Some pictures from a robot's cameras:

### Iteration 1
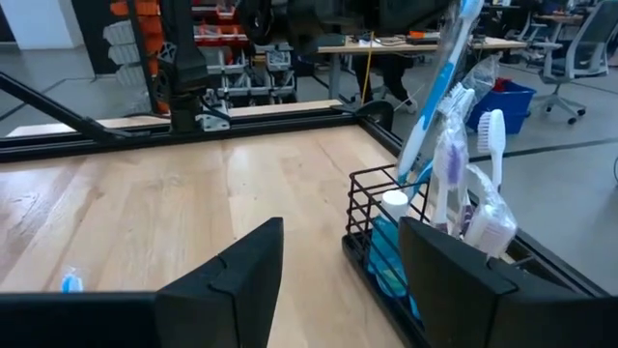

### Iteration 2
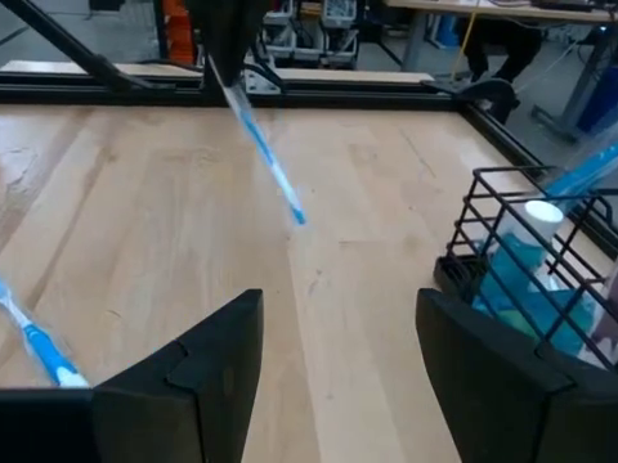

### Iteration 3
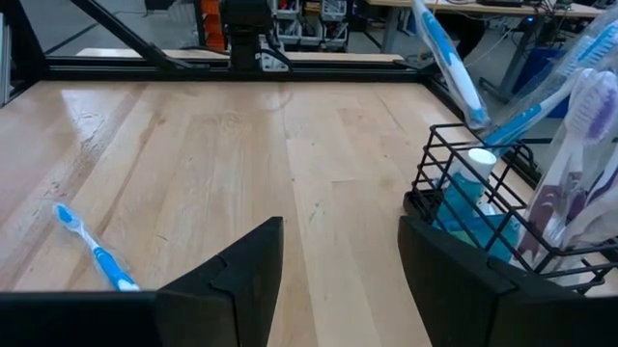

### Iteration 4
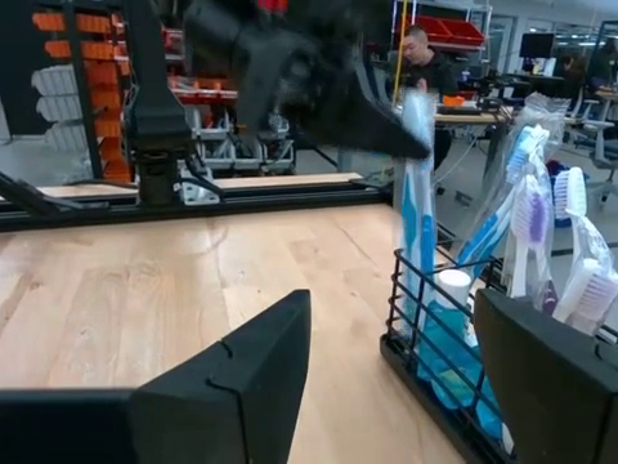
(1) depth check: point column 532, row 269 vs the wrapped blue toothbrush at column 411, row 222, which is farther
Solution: The wrapped blue toothbrush at column 411, row 222.
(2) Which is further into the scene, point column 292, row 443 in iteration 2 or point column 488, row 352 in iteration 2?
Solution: My answer is point column 292, row 443 in iteration 2.
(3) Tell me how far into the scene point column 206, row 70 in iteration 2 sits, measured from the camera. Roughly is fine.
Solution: Its depth is about 576 mm.
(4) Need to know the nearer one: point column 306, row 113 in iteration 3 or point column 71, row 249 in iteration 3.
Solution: Point column 71, row 249 in iteration 3.
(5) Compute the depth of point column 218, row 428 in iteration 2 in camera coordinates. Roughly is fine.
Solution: That's 67 mm.
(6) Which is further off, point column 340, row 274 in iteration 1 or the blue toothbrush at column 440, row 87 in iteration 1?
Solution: Point column 340, row 274 in iteration 1 is more distant.
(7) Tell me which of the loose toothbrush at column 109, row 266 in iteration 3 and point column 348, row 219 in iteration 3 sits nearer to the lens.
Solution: The closer one is the loose toothbrush at column 109, row 266 in iteration 3.
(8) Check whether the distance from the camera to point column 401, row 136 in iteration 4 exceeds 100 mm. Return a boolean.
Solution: true
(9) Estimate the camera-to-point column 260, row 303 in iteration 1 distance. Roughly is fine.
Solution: Around 76 mm.
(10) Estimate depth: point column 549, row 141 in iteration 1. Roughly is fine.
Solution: It's about 2564 mm away.
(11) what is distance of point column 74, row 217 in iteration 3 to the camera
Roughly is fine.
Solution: That's 289 mm.
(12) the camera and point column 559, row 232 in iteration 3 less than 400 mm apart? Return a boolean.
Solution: true
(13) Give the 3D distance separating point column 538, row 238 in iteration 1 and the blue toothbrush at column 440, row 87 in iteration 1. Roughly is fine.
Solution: approx 1731 mm
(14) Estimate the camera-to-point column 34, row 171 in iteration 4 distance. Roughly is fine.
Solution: Maybe 2986 mm.
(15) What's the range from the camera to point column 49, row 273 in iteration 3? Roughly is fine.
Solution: 254 mm or so.
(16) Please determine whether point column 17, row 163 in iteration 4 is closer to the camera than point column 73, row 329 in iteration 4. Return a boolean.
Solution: false
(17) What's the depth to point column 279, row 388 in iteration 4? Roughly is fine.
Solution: Estimated at 76 mm.
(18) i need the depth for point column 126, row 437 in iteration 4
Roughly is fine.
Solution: I'd say 37 mm.
